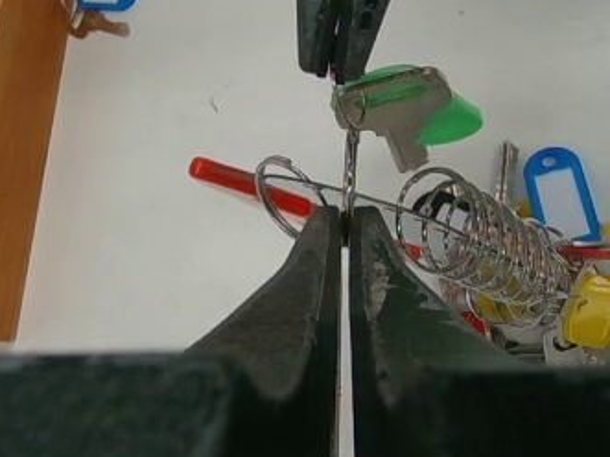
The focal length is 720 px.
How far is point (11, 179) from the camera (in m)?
0.396
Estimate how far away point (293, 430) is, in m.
0.044
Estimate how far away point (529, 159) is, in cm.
28.1
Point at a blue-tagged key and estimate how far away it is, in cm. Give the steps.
Location: (557, 185)
Endpoints: (545, 148), (573, 238)
Apparent size = √((573 - 545)² + (238 - 148)²) = 94 px
Real size ≈ 3.7 cm
Distance from the camera = focal length × real size / apparent size = 720 × 3.7 / 94 = 28.3 cm
